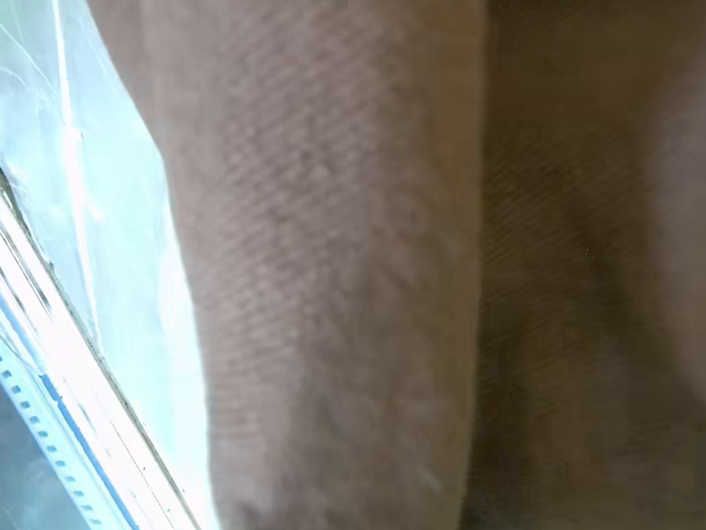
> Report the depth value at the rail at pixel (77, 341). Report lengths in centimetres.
22.5
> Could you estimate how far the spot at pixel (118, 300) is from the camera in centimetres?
19.3
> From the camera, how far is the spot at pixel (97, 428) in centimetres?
25.4
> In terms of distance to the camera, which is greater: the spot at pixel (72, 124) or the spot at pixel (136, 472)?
spot at pixel (136, 472)
